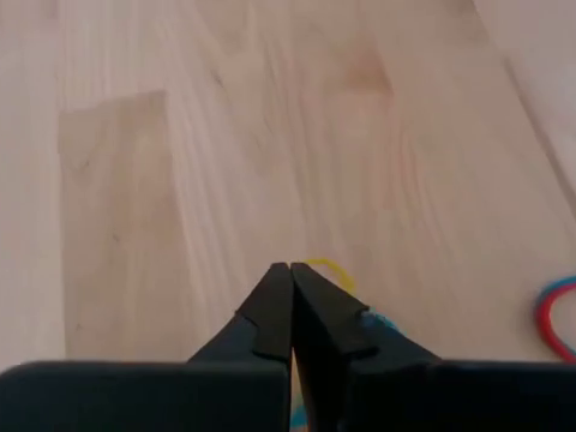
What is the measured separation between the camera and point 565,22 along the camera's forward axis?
17.3 cm

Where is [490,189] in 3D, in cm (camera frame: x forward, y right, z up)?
(15.0, 7.4, 1.0)

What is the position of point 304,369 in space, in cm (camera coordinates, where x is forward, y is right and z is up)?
(8.6, 0.3, -3.4)

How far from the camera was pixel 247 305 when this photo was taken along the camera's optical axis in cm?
7.7

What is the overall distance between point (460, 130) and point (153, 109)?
0.409 feet

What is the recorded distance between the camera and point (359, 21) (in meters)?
0.17

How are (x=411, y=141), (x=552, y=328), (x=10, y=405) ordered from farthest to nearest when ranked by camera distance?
(x=411, y=141)
(x=552, y=328)
(x=10, y=405)

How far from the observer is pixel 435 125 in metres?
0.16

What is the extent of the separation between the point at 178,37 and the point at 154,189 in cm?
7.4

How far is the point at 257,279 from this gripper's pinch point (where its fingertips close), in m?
0.03

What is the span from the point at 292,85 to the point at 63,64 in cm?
10.5

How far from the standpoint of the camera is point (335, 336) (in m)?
0.07

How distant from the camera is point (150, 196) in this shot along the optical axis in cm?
14.8

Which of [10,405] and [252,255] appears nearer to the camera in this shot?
[10,405]

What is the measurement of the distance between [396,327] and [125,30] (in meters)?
0.17

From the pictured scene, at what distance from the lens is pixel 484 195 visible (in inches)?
5.86

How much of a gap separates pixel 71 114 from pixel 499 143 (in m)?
0.17

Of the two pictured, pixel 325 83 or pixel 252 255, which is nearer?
pixel 252 255

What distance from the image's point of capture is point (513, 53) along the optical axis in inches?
6.63

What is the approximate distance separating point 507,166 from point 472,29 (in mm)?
64

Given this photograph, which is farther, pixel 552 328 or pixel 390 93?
pixel 390 93

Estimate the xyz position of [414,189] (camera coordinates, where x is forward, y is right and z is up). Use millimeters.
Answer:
(150, 47, 10)

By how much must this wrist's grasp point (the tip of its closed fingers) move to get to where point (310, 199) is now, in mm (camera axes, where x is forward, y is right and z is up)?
(38, 8, 26)

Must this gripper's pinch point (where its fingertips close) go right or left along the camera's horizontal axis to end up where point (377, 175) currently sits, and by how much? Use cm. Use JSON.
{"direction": "right", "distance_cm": 3.3}

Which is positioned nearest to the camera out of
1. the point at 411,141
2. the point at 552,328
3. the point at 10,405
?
the point at 10,405

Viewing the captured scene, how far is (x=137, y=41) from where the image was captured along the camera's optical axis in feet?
0.56

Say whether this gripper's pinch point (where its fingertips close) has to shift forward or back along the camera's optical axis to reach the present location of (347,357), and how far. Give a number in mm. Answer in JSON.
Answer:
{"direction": "back", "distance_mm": 49}
